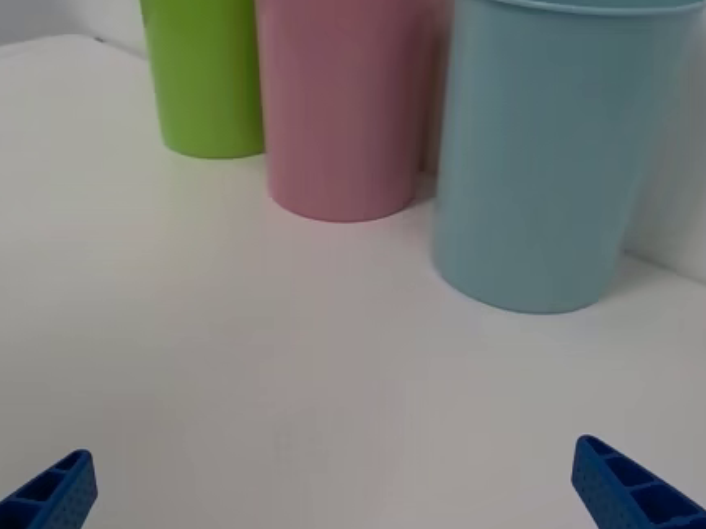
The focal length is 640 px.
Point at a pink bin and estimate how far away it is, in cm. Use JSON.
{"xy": [344, 72], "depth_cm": 51.1}
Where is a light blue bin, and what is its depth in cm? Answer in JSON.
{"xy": [568, 137], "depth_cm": 40.4}
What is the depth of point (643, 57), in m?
0.37
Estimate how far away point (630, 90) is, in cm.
38.3
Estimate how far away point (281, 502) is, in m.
0.35
